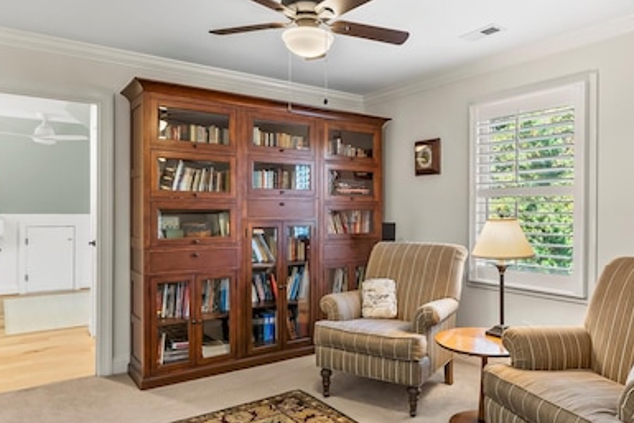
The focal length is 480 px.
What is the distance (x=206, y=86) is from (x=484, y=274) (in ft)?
9.35

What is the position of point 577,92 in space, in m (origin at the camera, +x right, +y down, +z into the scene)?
(1.80, -0.82, 3.25)

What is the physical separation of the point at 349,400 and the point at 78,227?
632 centimetres

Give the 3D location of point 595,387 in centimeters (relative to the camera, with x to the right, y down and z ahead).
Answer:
(122, 78, 199)

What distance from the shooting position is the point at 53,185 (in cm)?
788

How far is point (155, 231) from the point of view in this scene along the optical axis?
3.58 meters

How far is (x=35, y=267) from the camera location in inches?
297

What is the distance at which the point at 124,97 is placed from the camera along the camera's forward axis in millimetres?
3902

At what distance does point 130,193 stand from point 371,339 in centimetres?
220

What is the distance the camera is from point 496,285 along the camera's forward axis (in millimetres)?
3748

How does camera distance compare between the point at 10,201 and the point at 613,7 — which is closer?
the point at 613,7

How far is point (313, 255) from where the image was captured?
4.27 m

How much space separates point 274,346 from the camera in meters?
4.08

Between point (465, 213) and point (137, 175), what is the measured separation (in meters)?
2.64

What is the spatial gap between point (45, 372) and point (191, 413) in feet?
5.29

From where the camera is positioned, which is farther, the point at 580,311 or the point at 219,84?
the point at 219,84

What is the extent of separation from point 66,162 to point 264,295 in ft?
17.9

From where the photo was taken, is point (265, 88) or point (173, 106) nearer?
point (173, 106)

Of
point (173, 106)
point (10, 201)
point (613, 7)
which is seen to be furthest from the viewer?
point (10, 201)

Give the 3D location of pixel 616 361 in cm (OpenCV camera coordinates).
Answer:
(145, 73, 219)

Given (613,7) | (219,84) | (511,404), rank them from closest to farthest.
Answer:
(511,404) < (613,7) < (219,84)

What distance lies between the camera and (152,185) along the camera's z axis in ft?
11.8

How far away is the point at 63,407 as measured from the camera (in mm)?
3155
